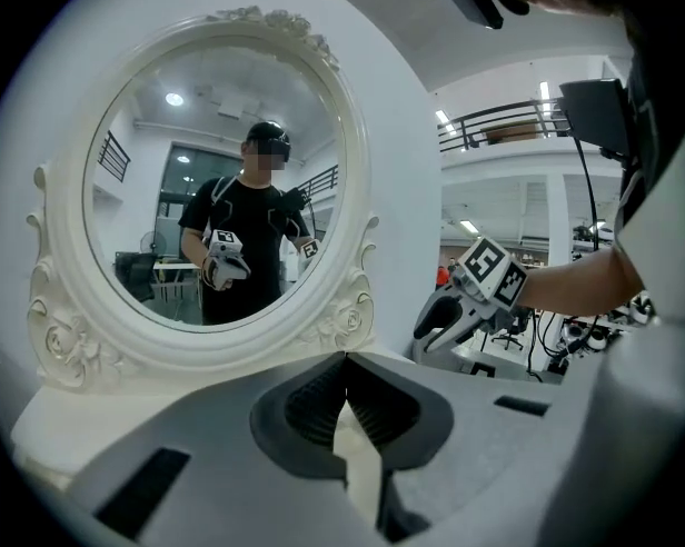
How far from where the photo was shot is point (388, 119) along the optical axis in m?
0.385

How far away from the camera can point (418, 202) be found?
54.2 cm

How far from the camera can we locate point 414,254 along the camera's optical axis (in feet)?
1.809

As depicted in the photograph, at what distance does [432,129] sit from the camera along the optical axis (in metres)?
0.622

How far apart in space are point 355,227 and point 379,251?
0.120 m

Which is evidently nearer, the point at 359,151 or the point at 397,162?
the point at 359,151

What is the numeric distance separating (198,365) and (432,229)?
0.810m

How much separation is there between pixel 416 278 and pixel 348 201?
0.401 m

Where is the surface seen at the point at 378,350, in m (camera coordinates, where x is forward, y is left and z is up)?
(0.406, -0.093, -0.200)

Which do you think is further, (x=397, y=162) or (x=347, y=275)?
(x=397, y=162)

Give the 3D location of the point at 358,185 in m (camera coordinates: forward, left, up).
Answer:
(0.329, -0.034, 0.187)

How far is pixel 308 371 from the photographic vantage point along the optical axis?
79 millimetres

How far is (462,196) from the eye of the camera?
2.672m

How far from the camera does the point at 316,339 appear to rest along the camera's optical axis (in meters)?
0.312

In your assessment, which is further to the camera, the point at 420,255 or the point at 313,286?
the point at 420,255

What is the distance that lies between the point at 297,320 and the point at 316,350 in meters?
0.090

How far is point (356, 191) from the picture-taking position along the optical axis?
1.077 feet

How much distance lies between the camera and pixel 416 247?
21.99 inches

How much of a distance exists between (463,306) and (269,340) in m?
0.306

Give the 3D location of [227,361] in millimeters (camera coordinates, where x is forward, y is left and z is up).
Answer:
(198, 166, -129)

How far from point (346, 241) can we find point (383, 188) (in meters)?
0.199

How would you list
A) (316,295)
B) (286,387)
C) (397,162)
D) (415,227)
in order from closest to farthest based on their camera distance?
(286,387) → (316,295) → (397,162) → (415,227)

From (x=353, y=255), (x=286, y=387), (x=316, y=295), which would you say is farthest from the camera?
(x=353, y=255)
